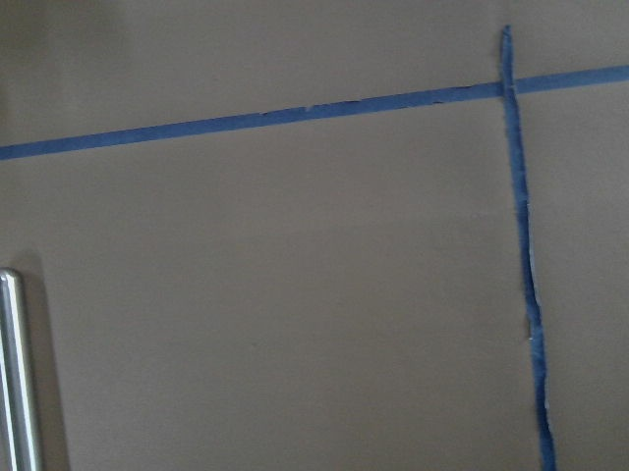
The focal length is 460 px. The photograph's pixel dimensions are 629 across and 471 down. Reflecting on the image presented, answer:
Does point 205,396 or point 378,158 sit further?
point 205,396

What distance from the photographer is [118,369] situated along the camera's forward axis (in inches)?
13.26

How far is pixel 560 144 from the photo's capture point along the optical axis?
0.298 m

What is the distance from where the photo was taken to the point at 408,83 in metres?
0.305

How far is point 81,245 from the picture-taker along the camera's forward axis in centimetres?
33.3

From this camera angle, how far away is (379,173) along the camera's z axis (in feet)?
1.019

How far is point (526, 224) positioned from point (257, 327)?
0.197 meters

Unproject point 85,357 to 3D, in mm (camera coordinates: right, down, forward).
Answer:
(-170, 89, 339)

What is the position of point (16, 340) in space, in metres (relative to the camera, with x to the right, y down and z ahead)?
(-0.218, 0.075, 0.332)

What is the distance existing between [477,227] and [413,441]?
6.12 inches

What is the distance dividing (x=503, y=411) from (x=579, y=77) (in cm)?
22.8

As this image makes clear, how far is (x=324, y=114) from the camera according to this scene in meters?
0.311

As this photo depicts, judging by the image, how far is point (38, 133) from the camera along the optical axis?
331 mm

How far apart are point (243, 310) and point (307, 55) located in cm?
18.2

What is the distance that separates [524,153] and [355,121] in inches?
4.46

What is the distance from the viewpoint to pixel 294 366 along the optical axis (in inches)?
12.75

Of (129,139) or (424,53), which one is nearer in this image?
(424,53)

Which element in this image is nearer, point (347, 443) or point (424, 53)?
point (424, 53)

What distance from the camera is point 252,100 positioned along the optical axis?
1.034 ft

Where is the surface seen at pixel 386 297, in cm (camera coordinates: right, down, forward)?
(5.0, 4.1, 31.6)

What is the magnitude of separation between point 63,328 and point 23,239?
0.072 meters
